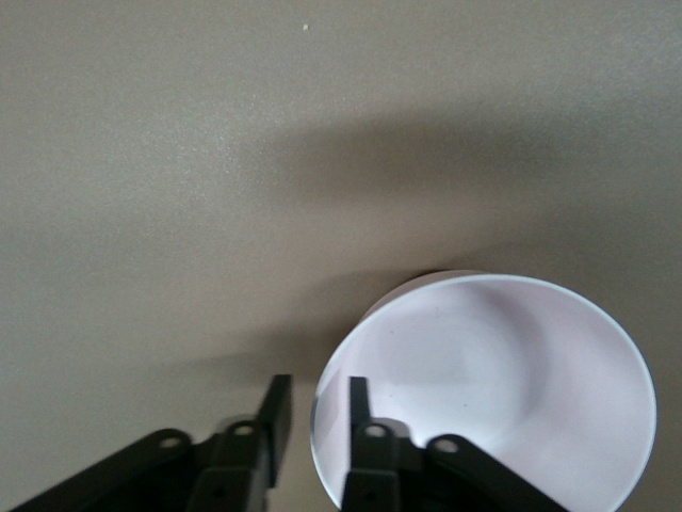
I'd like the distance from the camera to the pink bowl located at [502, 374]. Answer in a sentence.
The camera is separated from the pink bowl located at [502, 374] by 18.4 centimeters.
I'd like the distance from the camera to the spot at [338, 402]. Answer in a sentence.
The camera is separated from the spot at [338, 402] by 15.8 centimeters.
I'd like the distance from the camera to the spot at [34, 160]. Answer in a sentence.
The camera is separated from the spot at [34, 160] by 17.1 centimeters.
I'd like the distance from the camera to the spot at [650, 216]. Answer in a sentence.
The camera is separated from the spot at [650, 216] by 16.9 centimeters.
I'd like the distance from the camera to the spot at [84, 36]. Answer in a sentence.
The camera is separated from the spot at [84, 36] by 16.0 centimeters.
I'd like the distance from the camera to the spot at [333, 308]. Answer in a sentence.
The camera is separated from the spot at [333, 308] by 18.3 centimeters.
